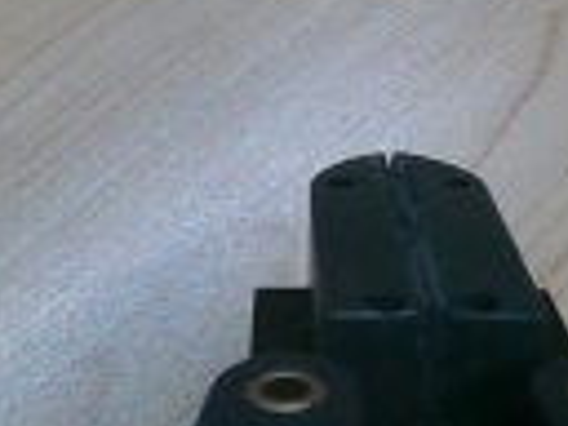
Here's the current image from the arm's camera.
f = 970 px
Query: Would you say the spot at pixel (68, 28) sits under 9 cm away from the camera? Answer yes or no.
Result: No
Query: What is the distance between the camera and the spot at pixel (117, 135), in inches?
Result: Approximately 6.0 in
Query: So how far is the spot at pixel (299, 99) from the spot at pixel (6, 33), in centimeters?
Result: Approximately 4.9 cm
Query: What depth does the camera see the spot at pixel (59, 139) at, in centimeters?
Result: Approximately 15.0 cm
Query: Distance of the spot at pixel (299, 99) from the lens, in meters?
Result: Approximately 0.157 m
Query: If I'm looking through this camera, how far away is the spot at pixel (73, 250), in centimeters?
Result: Approximately 14.3 cm
